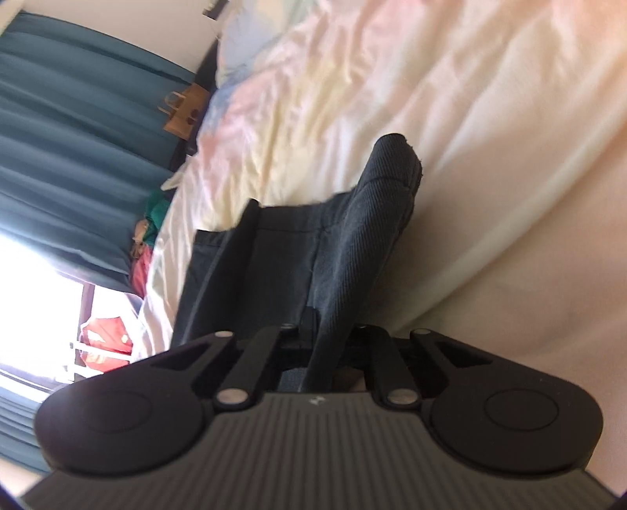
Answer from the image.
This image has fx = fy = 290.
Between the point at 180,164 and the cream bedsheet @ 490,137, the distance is 67.2 inches.
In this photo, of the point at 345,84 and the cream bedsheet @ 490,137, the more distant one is the point at 345,84.
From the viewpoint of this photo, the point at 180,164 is 59.8 inches away.
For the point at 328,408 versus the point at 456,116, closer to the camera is the point at 328,408.
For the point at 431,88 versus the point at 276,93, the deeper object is the point at 276,93.
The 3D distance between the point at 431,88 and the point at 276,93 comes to 11.6 inches.
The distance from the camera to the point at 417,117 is 6.7 inches.
